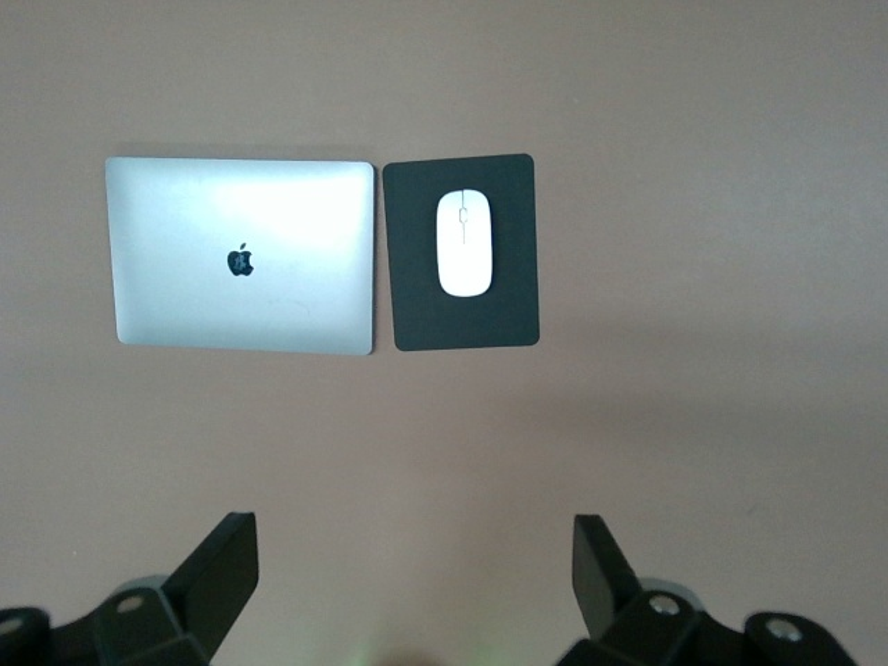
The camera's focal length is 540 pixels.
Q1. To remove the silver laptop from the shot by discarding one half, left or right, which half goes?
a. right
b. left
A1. b

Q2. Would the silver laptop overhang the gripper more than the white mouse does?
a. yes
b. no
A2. a

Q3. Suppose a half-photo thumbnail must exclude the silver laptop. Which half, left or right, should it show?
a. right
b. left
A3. a

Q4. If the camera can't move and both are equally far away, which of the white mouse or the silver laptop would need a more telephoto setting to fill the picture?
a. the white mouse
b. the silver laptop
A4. a

